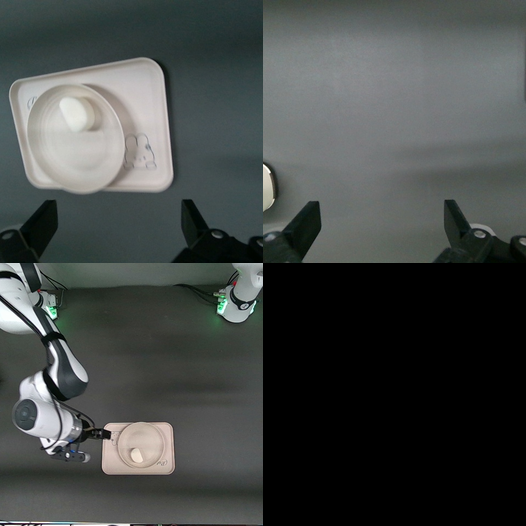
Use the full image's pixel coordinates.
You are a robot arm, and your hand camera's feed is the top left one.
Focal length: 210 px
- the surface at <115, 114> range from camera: 13.6 inches
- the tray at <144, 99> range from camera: 13.3 inches
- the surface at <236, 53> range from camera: 11.5 inches
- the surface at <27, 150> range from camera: 17.0 inches
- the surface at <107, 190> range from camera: 15.6 inches
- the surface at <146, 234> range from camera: 15.4 inches
